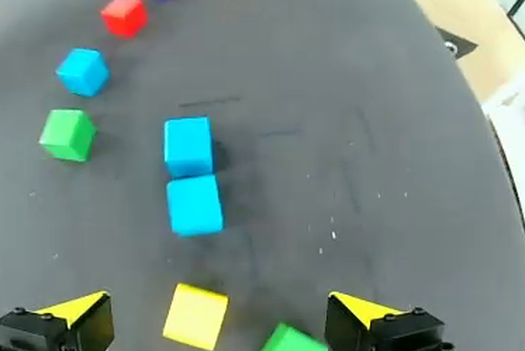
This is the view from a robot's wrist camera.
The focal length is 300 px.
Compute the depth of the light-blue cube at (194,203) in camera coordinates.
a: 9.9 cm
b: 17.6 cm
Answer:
b
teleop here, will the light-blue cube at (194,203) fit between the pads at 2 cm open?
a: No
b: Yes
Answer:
a
